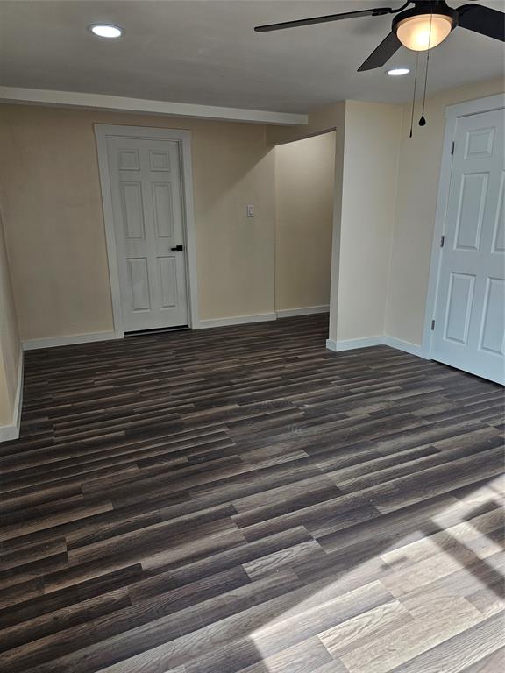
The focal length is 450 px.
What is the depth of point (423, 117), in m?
1.523
